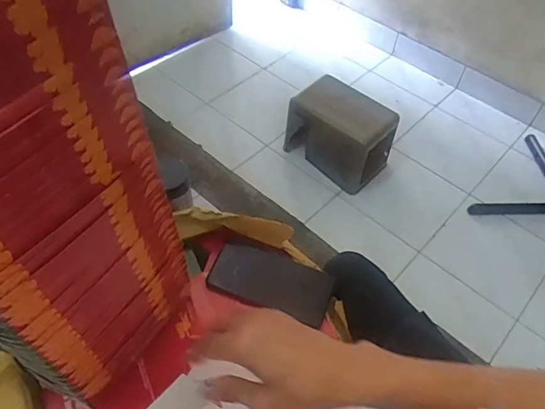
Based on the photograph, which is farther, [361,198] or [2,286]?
[361,198]

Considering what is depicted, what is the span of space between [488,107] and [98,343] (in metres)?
1.681

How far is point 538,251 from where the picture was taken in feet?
4.428

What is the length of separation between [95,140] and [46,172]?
4.3 centimetres

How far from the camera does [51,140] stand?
1.053 ft

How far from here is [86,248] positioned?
398 millimetres

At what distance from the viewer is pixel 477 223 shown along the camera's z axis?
141.3 cm

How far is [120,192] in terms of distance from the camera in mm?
398

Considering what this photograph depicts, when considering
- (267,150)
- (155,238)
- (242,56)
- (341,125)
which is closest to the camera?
(155,238)

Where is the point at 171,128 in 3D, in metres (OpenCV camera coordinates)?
(-0.344, -0.256, 1.594)

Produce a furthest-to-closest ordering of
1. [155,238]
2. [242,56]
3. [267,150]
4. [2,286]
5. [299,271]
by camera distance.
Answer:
[242,56]
[267,150]
[299,271]
[155,238]
[2,286]

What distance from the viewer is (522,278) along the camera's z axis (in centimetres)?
130.9

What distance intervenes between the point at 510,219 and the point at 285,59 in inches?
38.58

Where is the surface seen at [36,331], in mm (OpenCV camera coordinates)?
(-193, 104, 386)

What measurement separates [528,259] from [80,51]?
4.483 ft

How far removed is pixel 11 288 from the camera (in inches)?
13.49

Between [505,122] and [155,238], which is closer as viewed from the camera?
[155,238]

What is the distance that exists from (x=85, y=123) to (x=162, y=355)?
0.350m

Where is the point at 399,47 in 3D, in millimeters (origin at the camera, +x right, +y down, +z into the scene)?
(520, -647, 1936)

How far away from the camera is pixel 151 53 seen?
1.837 metres

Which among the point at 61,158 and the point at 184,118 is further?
the point at 184,118

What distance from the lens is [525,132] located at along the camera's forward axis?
65.87 inches

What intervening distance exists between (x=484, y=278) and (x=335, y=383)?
1095mm
